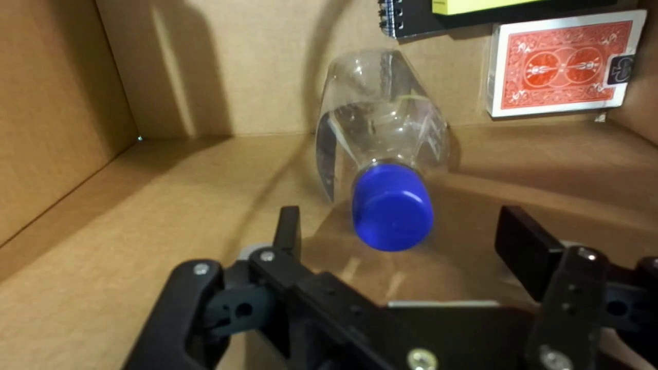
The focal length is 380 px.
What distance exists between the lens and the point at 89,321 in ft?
0.487

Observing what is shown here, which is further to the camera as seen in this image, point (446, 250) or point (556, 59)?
point (556, 59)

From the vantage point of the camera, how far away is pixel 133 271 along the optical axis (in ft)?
0.567

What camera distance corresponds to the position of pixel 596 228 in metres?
0.178

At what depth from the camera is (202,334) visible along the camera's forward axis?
0.300 ft

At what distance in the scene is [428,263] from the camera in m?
0.168

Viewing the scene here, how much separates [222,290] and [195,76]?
0.710 feet

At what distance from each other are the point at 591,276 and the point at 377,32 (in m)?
0.208

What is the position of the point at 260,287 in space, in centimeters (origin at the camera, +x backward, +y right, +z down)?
(-11.0, -2.1, 3.0)

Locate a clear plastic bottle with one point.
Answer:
(383, 128)

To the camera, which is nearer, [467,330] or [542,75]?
[467,330]

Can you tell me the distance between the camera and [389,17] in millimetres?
247

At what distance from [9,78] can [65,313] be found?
0.131 metres

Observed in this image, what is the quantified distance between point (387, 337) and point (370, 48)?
227 mm

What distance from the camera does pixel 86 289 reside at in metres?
0.164

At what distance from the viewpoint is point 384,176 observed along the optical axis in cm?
14.1

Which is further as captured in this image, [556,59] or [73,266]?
[556,59]

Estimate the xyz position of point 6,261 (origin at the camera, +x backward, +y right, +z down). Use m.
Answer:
(-0.183, -0.157, 0.037)
